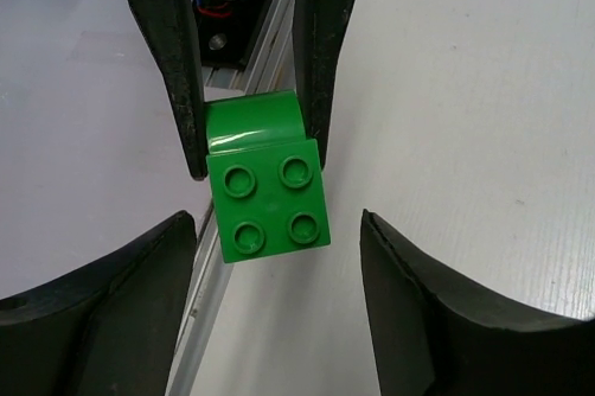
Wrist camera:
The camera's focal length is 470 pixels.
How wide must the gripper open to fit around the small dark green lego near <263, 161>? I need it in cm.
3.1cm
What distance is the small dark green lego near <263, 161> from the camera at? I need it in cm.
13.2cm
